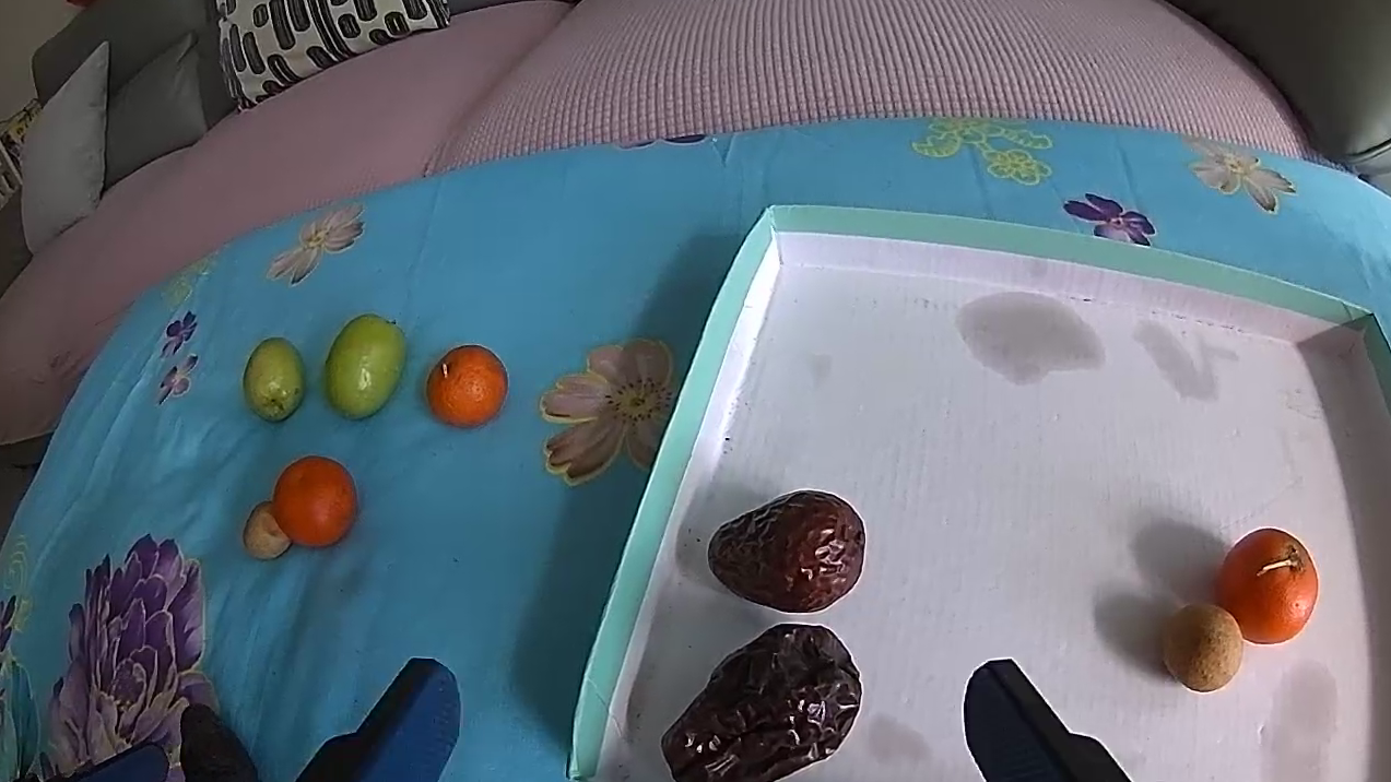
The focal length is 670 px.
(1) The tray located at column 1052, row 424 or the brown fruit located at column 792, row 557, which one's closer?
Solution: brown fruit
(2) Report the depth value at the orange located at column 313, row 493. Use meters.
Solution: 0.240
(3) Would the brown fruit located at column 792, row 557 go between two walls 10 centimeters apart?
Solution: yes
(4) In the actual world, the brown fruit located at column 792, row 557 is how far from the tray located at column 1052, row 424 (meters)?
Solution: 0.114
